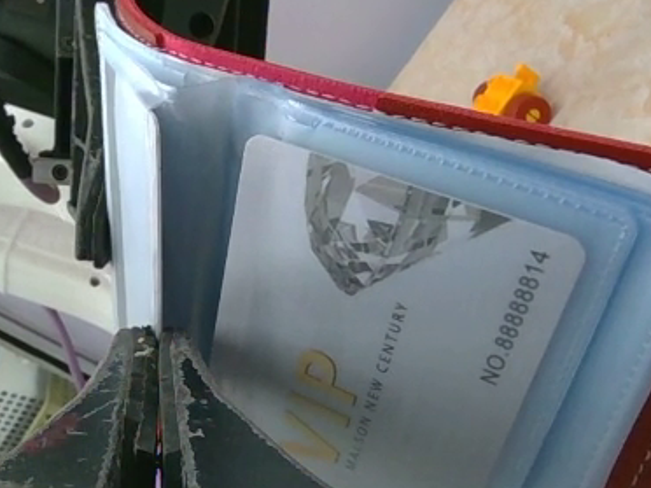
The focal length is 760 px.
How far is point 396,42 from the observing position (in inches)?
31.63

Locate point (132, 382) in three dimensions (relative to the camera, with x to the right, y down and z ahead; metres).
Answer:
(-0.028, 0.020, 0.106)

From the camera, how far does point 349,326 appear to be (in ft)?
0.420

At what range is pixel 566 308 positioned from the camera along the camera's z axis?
0.117 metres

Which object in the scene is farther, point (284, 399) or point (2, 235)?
point (2, 235)

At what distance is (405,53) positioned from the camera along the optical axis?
81.0cm

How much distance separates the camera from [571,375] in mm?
120

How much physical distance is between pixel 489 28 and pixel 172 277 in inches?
22.96

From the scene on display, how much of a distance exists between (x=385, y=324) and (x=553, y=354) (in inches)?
0.97

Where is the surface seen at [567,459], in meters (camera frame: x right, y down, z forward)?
(0.036, 0.033, 0.125)

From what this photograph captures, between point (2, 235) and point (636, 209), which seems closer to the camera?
point (636, 209)

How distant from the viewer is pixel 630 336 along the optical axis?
11.4 centimetres

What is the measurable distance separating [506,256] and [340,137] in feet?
0.099

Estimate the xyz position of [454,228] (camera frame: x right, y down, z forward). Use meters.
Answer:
(0.018, -0.002, 0.117)

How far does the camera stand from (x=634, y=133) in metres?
0.472

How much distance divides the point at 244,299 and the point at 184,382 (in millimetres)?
30

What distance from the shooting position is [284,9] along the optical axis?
76.2 centimetres

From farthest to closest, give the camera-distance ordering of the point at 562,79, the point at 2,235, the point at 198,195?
1. the point at 562,79
2. the point at 2,235
3. the point at 198,195

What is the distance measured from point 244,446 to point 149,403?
20 mm

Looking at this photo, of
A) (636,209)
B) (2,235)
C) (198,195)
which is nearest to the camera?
(636,209)

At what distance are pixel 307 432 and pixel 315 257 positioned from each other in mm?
34

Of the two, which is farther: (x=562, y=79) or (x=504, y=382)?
(x=562, y=79)

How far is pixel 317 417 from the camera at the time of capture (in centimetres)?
13.7
